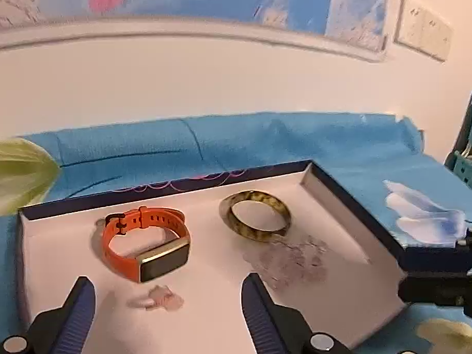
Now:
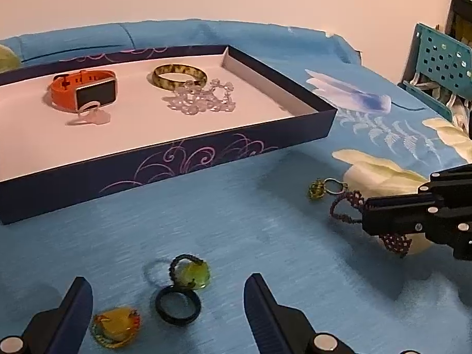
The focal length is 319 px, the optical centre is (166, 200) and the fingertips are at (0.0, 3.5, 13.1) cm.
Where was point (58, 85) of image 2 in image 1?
[112, 230]
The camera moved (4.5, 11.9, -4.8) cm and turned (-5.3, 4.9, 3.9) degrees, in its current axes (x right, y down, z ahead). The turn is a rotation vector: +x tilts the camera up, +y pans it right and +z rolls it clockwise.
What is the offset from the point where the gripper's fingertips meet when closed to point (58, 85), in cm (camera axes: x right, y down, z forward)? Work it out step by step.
Match in image 1: (112, 230)
Lens distortion: too large to triangulate
Estimated depth ~ 28.7 cm
Right of the camera ~ -10.7 cm
Down from the camera ~ -11.4 cm
Offset = (right, down, depth) - fingertips = (-10.7, -11.4, 28.7) - (0.0, 3.5, 13.1) = (-10.7, -14.9, 15.6) cm
Between the fingers? no
